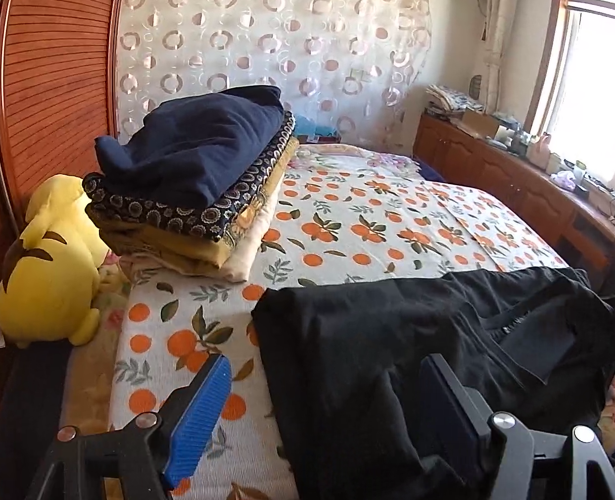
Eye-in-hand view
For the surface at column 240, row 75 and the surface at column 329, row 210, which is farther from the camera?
surface at column 240, row 75
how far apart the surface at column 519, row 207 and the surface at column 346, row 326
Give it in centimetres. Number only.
160.4
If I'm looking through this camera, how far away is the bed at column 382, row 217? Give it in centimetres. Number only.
41.0
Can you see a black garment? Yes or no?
Yes
